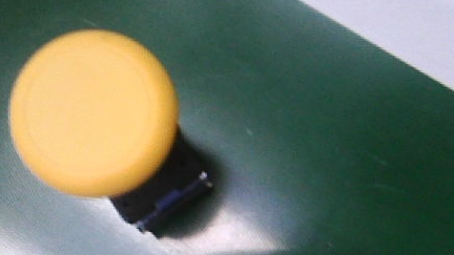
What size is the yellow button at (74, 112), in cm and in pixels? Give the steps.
Actual span: about 3.4 cm
Opposite edges: (9, 112), (177, 112)
Apparent span = 177 - 9 = 168 px
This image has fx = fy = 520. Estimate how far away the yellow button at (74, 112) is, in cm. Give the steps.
Depth = focal length * actual span / apparent span = 520 * 3.4 / 168 = 10.5 cm
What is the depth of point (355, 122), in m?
0.186
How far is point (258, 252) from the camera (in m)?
0.182
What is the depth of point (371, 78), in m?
0.187
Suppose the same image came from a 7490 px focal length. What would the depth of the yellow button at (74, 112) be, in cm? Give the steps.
Depth = focal length * actual span / apparent span = 7490 * 3.4 / 168 = 151.6 cm
